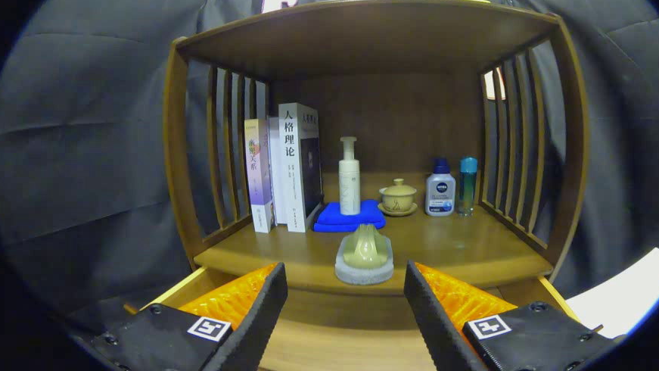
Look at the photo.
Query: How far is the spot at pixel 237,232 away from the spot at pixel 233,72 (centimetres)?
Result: 37.4
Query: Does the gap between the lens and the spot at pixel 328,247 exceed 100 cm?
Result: No
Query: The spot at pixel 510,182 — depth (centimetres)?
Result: 36.9
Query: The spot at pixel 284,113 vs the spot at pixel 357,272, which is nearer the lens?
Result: spot at pixel 357,272
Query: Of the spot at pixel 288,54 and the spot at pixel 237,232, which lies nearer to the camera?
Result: spot at pixel 288,54
